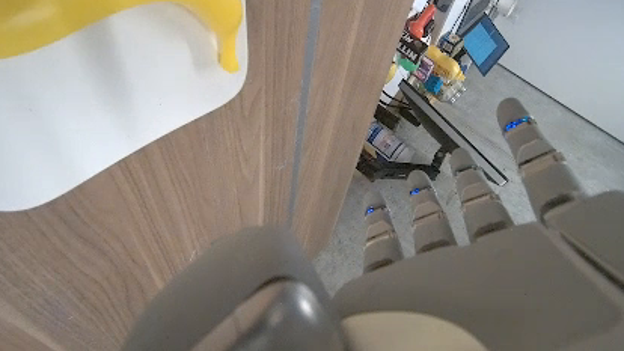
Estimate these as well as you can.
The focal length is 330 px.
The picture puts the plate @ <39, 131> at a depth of 240 mm.
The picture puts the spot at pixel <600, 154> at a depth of 1837 mm.
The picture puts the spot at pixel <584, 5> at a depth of 1702 mm.
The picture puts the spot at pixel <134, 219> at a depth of 372 mm.
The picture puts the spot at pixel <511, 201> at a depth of 1523 mm.
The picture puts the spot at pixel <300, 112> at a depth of 501 mm.
